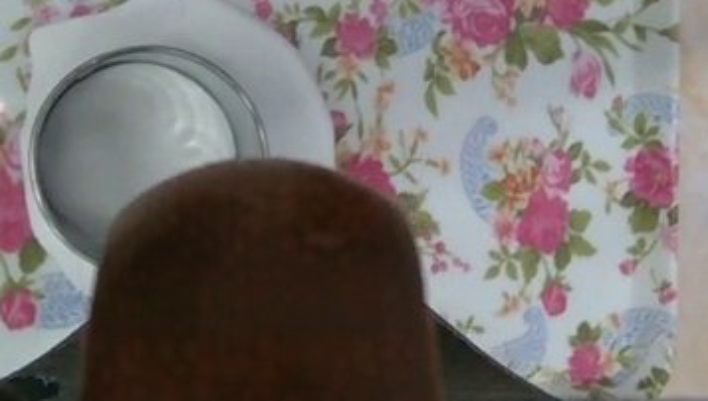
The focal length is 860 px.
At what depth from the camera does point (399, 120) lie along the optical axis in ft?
1.049

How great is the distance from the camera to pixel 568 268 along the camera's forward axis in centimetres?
35.4

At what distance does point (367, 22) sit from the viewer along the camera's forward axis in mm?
313

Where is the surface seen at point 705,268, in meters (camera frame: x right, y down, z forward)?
(0.153, 0.029, 0.389)

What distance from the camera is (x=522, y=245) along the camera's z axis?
0.345 metres

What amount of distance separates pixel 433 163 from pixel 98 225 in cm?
12.5

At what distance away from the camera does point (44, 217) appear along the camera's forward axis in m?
0.263

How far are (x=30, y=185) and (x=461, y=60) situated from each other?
6.48 inches

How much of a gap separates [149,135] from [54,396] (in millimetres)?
216

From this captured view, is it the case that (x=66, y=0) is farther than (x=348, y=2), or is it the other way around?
(x=348, y=2)

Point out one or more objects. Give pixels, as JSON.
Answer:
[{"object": "clear glass bowl", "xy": [48, 141]}, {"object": "brown wooden rolling pin", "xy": [264, 276]}]

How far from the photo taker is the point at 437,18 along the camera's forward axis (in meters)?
0.325

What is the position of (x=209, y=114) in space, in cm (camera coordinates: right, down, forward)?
(-4.9, -2.9, 28.6)

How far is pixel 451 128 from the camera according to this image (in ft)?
1.079

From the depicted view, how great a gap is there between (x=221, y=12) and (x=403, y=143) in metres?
0.085

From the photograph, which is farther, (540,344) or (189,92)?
(540,344)

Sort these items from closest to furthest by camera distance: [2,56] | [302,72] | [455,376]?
[455,376], [2,56], [302,72]

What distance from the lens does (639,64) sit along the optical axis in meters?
0.361
